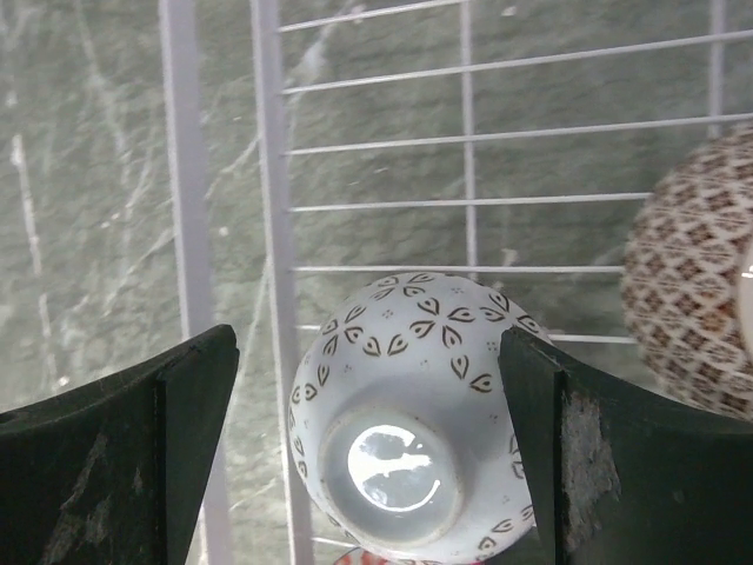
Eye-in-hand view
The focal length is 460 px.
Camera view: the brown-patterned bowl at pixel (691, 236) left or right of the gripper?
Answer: I'm going with right.
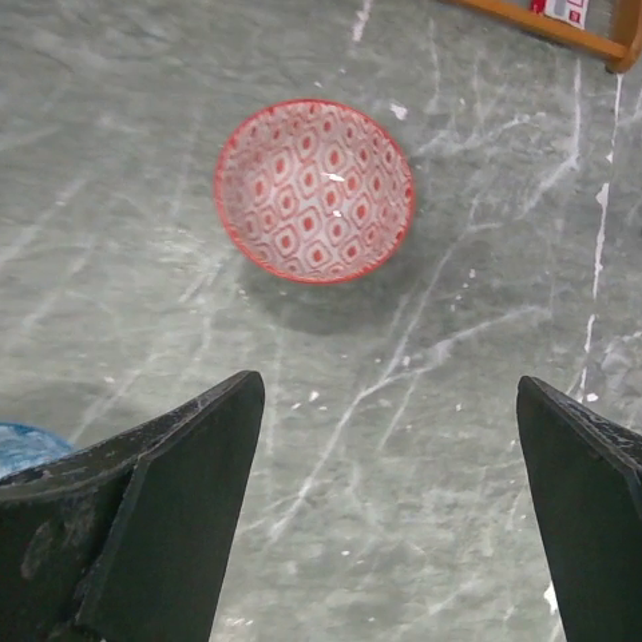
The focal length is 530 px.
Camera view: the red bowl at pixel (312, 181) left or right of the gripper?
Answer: I'm going with left.
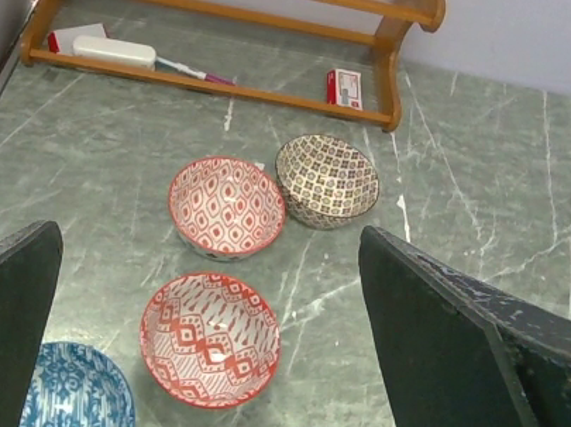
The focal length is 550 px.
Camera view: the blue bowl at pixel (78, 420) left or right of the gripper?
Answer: I'm going with left.
